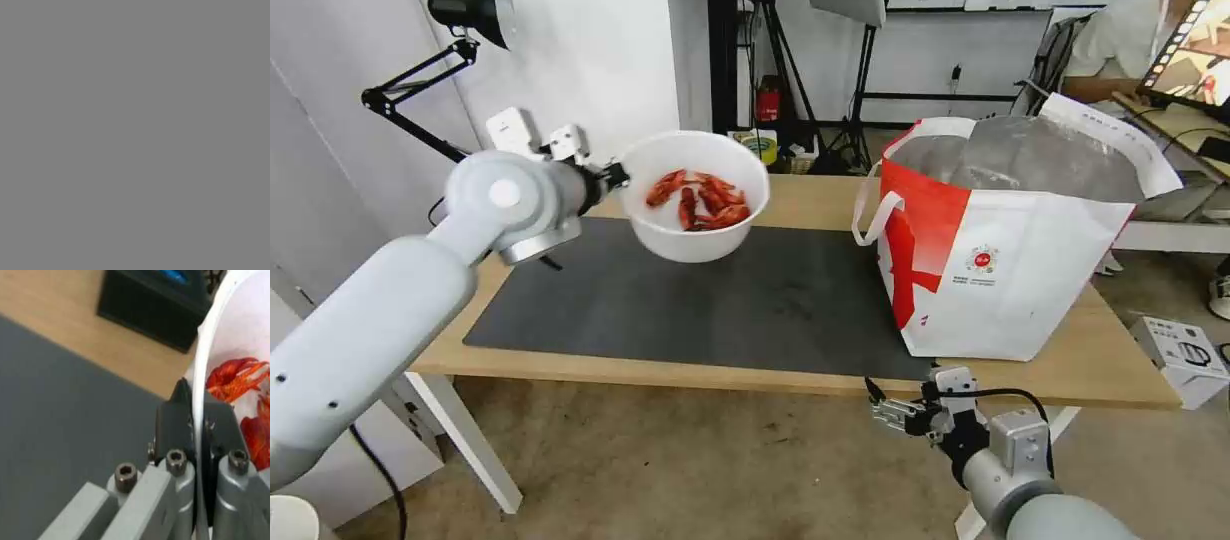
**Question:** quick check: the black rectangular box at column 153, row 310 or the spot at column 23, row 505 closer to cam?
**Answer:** The spot at column 23, row 505

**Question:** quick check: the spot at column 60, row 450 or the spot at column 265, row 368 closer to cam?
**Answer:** The spot at column 265, row 368

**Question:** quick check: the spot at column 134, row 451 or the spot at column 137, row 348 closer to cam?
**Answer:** The spot at column 134, row 451

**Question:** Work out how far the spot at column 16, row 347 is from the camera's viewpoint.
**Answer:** 39.4 centimeters

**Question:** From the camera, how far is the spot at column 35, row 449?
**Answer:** 34.3 centimeters

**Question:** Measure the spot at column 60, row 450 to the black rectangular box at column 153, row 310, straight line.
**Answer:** 26.3 centimeters

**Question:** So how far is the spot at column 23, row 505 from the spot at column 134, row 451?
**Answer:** 15.6 centimeters

